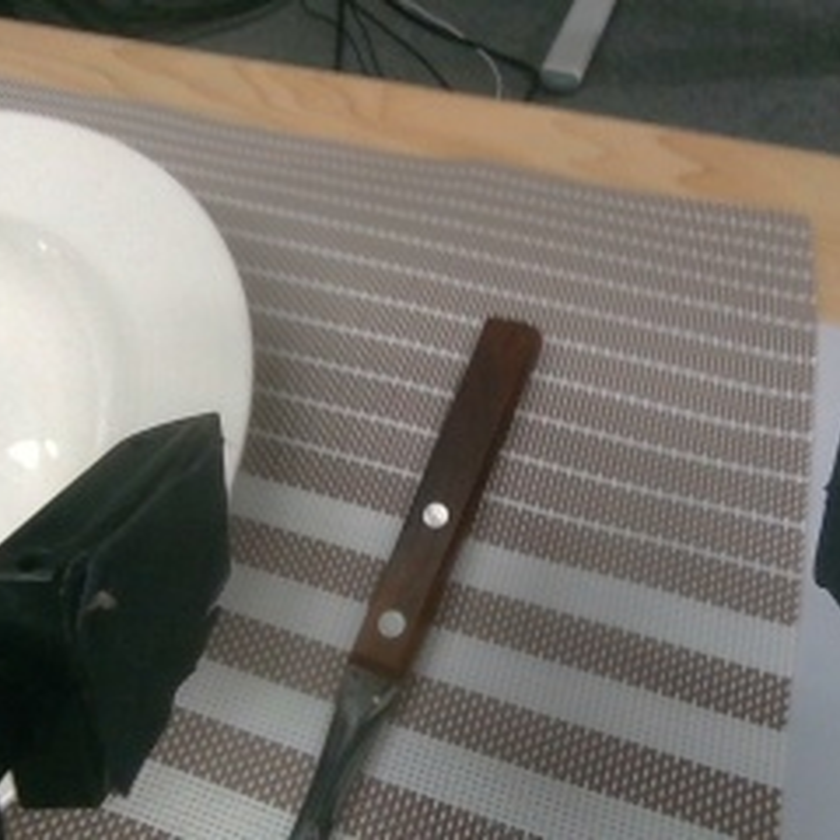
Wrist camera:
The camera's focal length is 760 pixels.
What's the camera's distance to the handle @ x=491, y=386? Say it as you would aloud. eight inches
